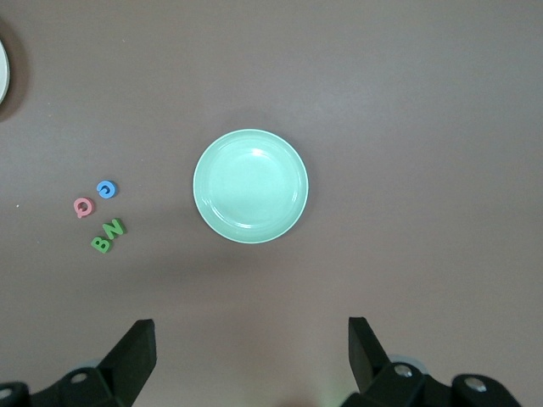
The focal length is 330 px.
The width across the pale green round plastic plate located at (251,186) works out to 7.8 inches.
